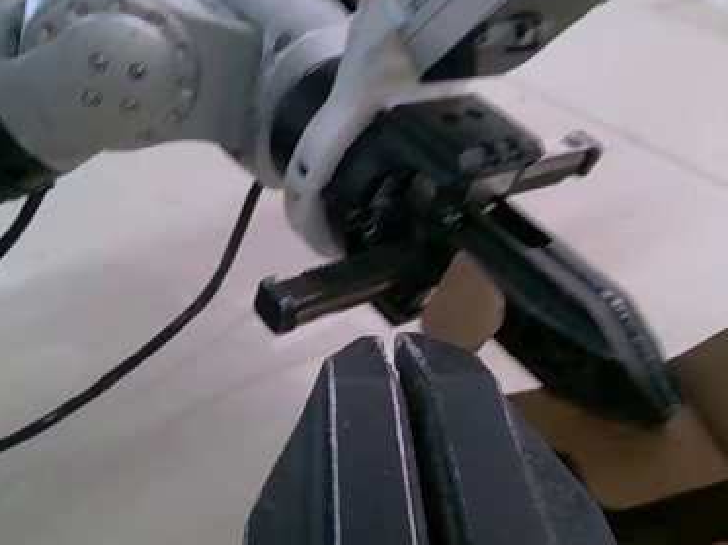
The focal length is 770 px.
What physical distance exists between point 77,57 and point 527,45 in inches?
5.05

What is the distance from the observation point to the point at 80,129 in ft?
0.792

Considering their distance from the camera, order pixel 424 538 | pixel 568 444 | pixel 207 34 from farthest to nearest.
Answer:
pixel 207 34, pixel 568 444, pixel 424 538

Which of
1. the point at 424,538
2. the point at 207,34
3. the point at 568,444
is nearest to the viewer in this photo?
the point at 424,538

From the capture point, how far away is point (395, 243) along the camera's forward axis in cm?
21.6

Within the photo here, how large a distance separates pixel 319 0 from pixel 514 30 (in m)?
0.093

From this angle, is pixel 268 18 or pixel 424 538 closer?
pixel 424 538

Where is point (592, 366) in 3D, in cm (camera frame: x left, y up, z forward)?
(-5.5, -2.3, 18.6)

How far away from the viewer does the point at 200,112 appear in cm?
25.2

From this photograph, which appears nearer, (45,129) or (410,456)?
(410,456)

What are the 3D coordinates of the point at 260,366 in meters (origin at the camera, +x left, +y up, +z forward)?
(0.044, -0.040, 0.324)

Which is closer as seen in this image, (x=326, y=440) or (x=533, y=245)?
(x=326, y=440)

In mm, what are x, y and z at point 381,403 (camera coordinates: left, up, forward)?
(-2, -12, 73)

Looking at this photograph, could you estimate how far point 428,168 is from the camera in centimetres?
20.3

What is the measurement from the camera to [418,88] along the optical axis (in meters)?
0.212

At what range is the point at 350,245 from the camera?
0.225 meters

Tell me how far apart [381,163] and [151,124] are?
83mm

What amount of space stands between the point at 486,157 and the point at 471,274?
0.036 meters

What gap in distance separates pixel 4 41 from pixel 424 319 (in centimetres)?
15.3

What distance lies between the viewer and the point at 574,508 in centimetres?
6.6

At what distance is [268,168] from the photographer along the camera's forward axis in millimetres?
255

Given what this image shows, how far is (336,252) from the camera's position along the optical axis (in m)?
0.235
